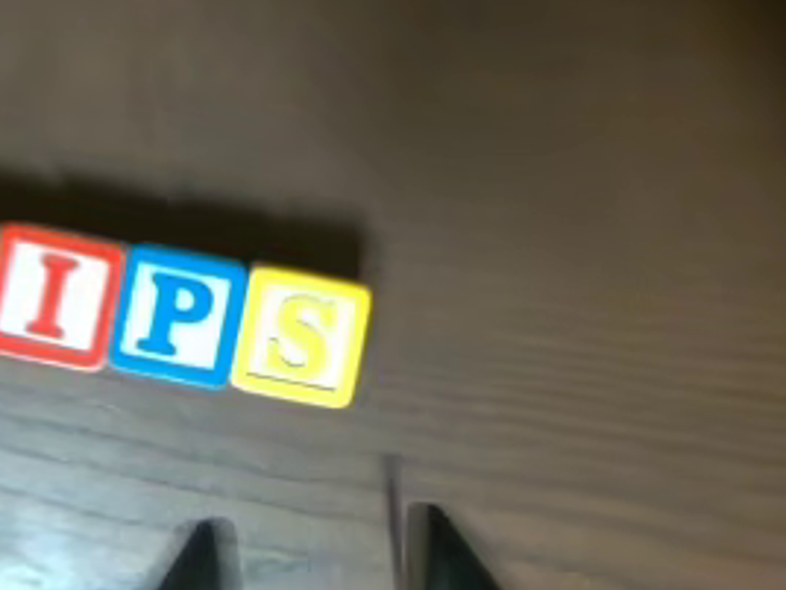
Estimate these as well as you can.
Input: The block at (303, 312): how wide in mm? A rough figure will do. Just the number.
Output: 29
Input: What's the depth of the block at (303, 312) in this frame in mm? A rough figure will do. Just the number.
Output: 227
